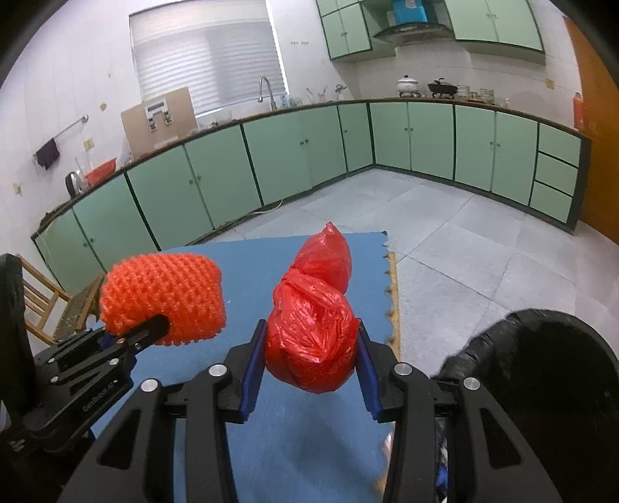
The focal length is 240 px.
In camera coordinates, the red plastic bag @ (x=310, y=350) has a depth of 95 mm.
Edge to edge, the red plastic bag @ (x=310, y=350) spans 38 mm.
